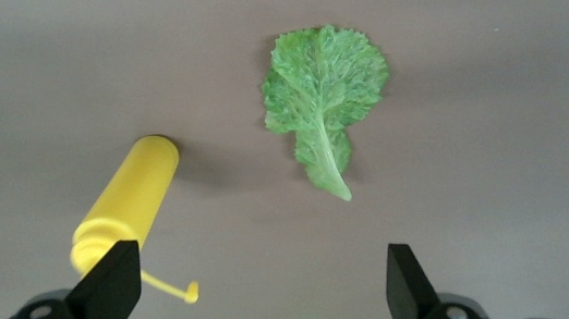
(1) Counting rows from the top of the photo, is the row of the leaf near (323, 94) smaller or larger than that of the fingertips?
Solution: smaller
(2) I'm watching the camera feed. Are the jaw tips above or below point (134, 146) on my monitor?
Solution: below
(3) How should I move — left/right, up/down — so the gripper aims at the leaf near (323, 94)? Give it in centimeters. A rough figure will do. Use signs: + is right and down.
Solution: (4, -4)
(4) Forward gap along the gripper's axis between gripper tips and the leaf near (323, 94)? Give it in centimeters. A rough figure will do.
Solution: 23
